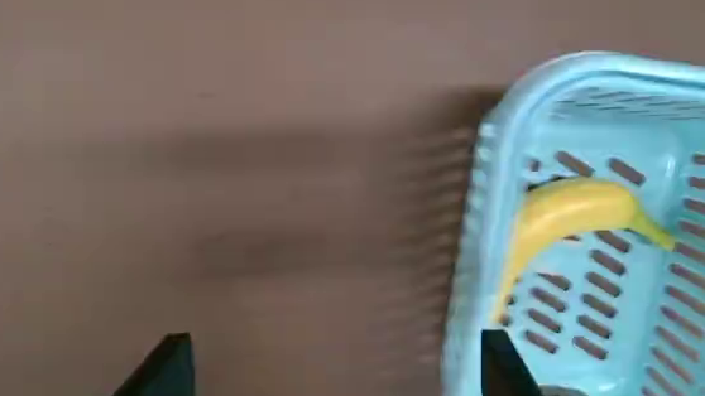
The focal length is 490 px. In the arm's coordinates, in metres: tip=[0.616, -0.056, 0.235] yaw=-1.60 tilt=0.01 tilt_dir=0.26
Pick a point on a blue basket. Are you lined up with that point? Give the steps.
Blue basket: at (662, 332)
Where the gripper would land: (358, 201)
Error right in the picture ≈ 0.229 m
Error up in the picture ≈ -0.098 m
Picture right, in the arm's axes = (cos(yaw), sin(yaw)) = (cos(-1.60), sin(-1.60)) = (-0.029, -1.000)
Picture up, in the arm's axes = (-sin(yaw), cos(yaw)) = (1.000, -0.029)
Move = error right × picture right + error up × picture up = 0.229 × (-0.029, -1.000) + (-0.098) × (1.000, -0.029) = (-0.105, -0.226) m
New position = tip + move = (0.616, -0.056) + (-0.105, -0.226) = (0.511, -0.282) m
Distance to move = √((-0.105)² + (-0.226)²) = 0.249 m
Lined up (within 0.02 m)? 0.249 ≥ 0.02, so no
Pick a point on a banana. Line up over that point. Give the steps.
Banana: at (570, 206)
Where the gripper would land: (358, 201)
Error right in the picture ≈ 0.152 m
Error up in the picture ≈ 0.000 m
Picture right, in the arm's axes = (cos(yaw), sin(yaw)) = (cos(-1.60), sin(-1.60)) = (-0.029, -1.000)
Picture up, in the arm's axes = (-sin(yaw), cos(yaw)) = (1.000, -0.029)
Move = error right × picture right + error up × picture up = 0.152 × (-0.029, -1.000) + 0.000 × (1.000, -0.029) = (-0.004, -0.152) m
New position = tip + move = (0.616, -0.056) + (-0.004, -0.152) = (0.612, -0.208) m
Distance to move = √((-0.004)² + (-0.152)²) = 0.152 m
Lined up to begin with (within 0.02 m)? 0.152 ≥ 0.02, so no
